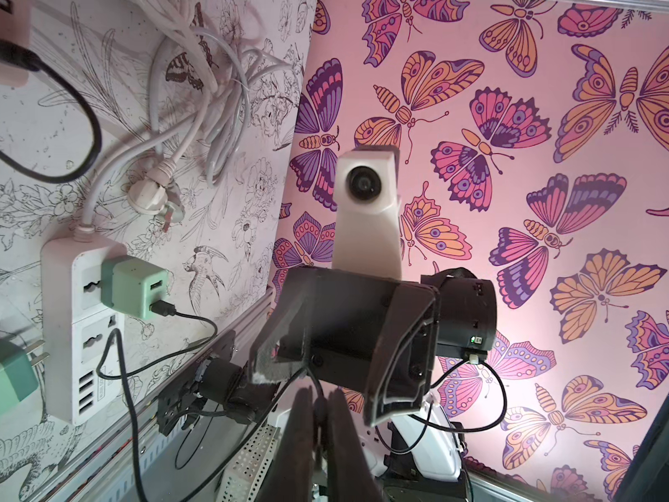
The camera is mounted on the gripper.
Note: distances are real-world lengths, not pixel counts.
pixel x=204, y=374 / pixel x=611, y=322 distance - 84.0 centimeters
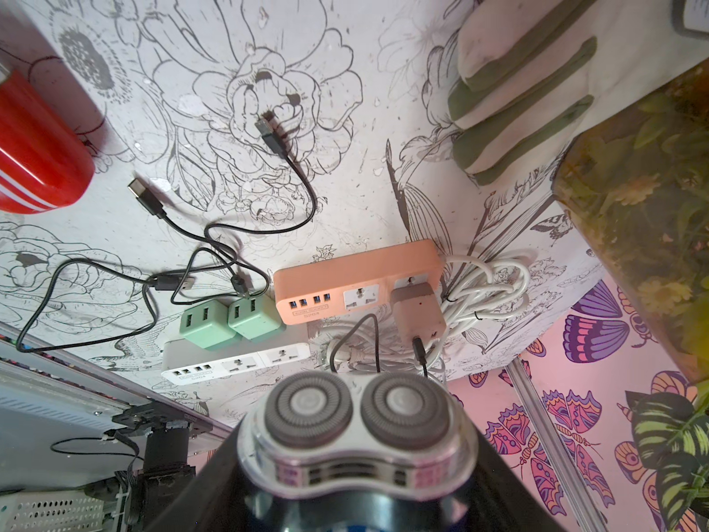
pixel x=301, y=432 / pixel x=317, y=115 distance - 16.2 centimeters
